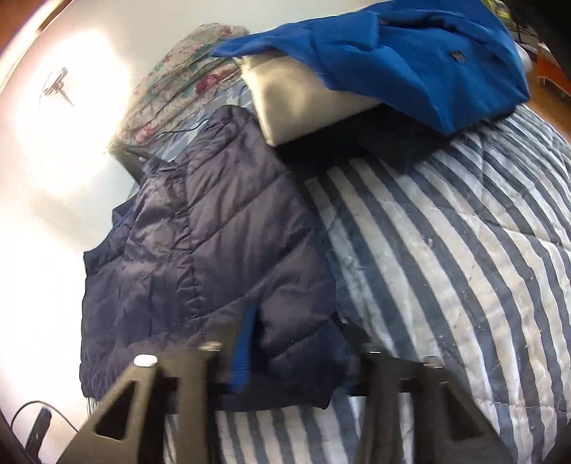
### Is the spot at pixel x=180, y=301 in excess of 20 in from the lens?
no

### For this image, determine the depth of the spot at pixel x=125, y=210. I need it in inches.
14.5

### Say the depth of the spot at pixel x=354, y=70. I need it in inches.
3.9

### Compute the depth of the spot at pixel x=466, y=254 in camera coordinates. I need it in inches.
3.8

